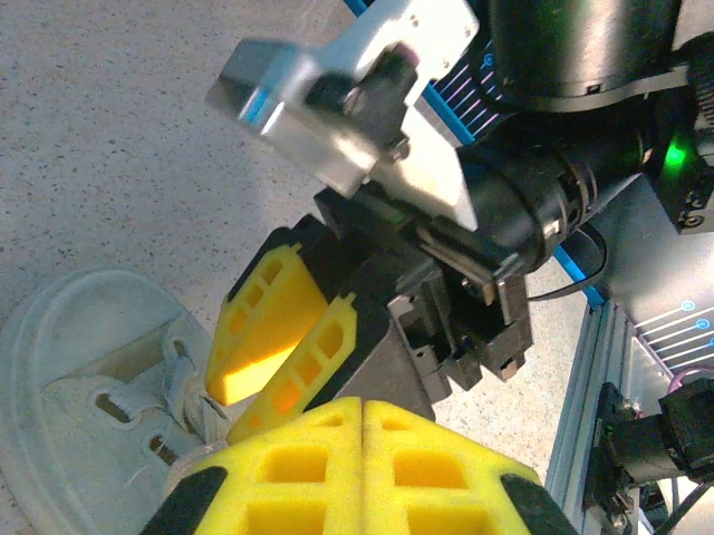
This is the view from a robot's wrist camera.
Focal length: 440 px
Is the spot at pixel (456, 346) farther from the camera than the spot at pixel (644, 443)? No
What's the extra depth of the spot at pixel (165, 237) beyond the spot at pixel (421, 370)? 15.1 centimetres
Guess how far the spot at pixel (643, 21) is from the lens. 12.8 centimetres
In terms of distance to the camera, which is greater: the spot at pixel (494, 353) or the spot at pixel (29, 26)? The spot at pixel (29, 26)
